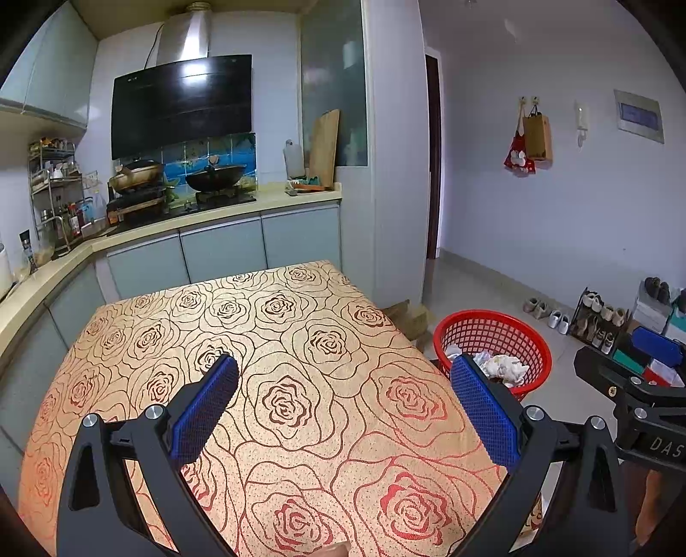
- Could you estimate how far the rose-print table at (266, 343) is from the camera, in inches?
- 15.1 in or so.
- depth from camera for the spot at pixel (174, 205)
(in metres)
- Close to 1.203 m.
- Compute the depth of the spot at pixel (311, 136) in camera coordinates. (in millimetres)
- Roughly 1322 mm from the viewpoint.
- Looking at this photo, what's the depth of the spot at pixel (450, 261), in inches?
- The camera is 95.8 in from the spot at pixel (450, 261).
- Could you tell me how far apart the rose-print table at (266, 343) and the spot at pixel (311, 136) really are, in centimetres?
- Just about 131.9 cm.
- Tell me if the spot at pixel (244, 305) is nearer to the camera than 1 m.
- Yes
